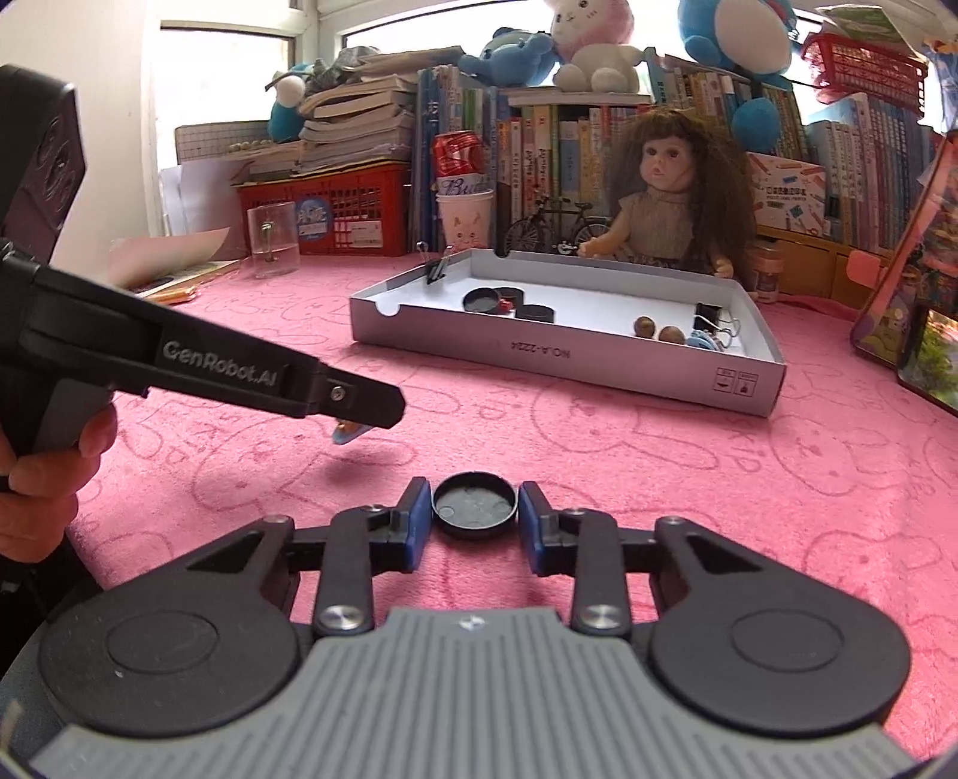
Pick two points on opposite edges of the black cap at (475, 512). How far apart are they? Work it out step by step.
Physical span ≈ 2.6 cm
Endpoints: (475, 471), (475, 540)
Apparent span = 540 - 471 = 69 px
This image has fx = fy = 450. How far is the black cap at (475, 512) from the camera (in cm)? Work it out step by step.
Distance = focal length * physical span / apparent span = 450 * 2.6 / 69 = 17.0 cm
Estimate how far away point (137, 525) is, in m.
0.15
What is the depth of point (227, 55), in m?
0.64
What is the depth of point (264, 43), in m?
0.70
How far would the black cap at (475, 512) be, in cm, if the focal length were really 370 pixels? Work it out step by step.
Distance = focal length * physical span / apparent span = 370 * 2.6 / 69 = 13.9 cm
